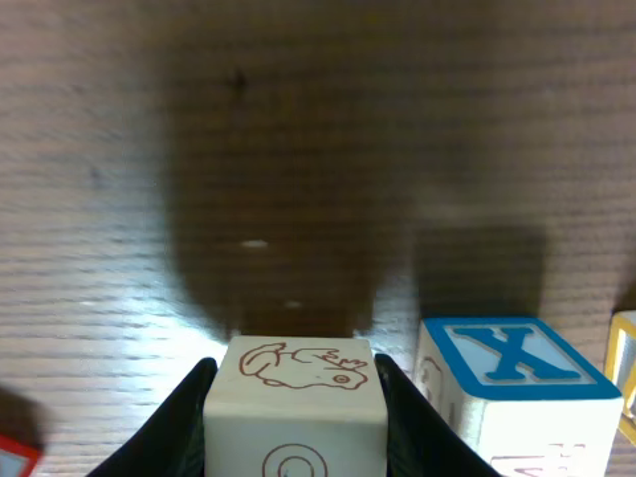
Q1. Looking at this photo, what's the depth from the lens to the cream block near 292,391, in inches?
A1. approx. 3.1 in

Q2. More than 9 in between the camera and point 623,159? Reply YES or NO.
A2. NO

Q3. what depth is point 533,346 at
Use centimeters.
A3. approx. 9.6 cm

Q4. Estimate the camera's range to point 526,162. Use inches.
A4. approx. 3.8 in

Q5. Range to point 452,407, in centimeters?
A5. approx. 8.8 cm

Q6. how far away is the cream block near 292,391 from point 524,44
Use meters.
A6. approx. 0.083 m

